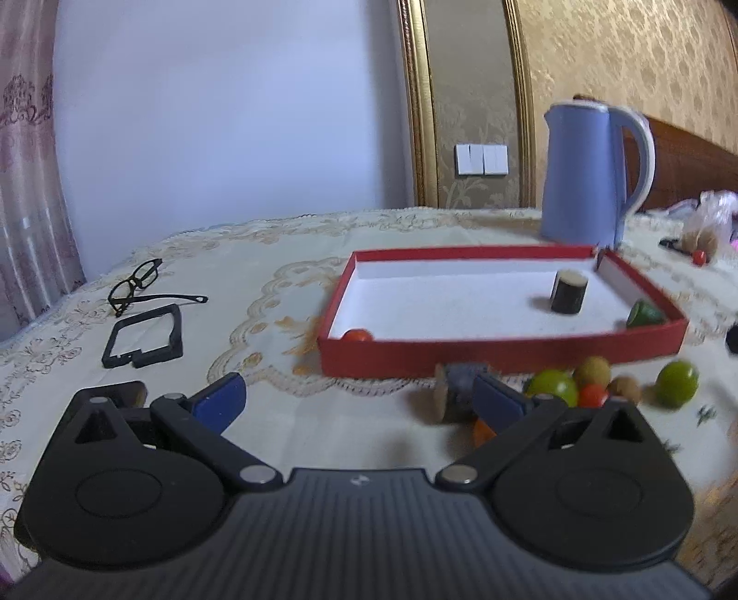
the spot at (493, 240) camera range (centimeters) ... 50.9
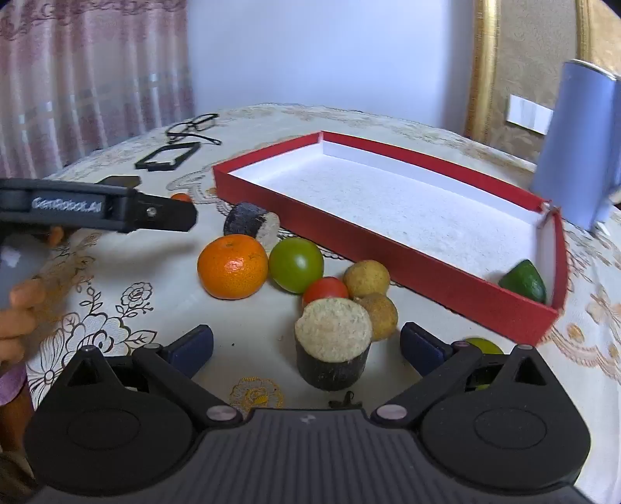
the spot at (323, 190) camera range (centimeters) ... 30.1
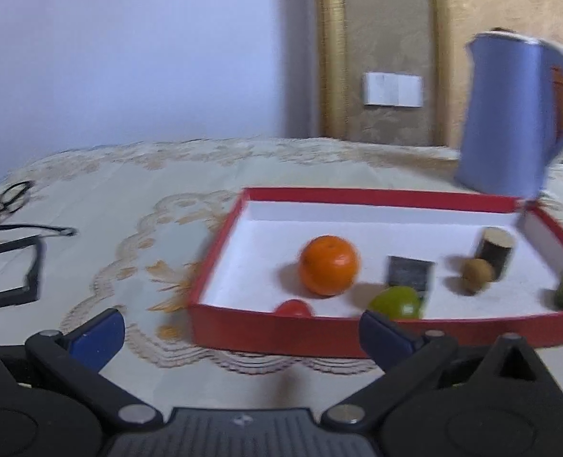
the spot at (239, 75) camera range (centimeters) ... 91.9
